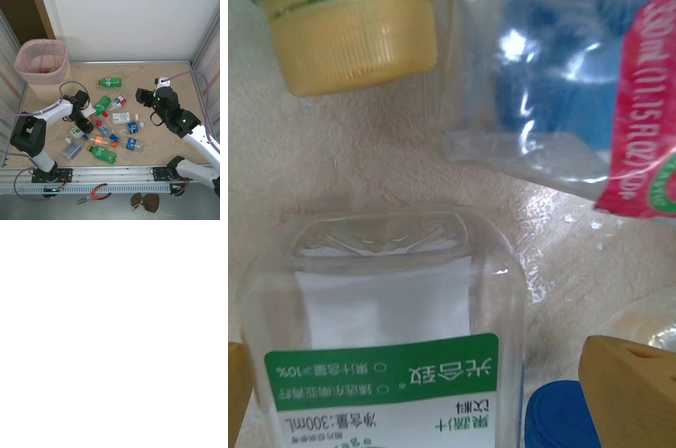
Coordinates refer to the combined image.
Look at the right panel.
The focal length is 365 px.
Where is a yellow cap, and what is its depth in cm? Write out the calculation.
Position in the image: (352, 42)
Edge pixels: (275, 48), (436, 48)
Span in pixels = 436 - 275 = 161 px
Actual span: about 2.8 cm
Distance from the camera = focal length * actual span / span in pixels = 365 * 2.8 / 161 = 6.3 cm
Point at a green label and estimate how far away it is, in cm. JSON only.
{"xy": [385, 355], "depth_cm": 8.0}
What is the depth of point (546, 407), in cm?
11.4
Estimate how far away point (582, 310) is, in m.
0.130
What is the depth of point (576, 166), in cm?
5.5
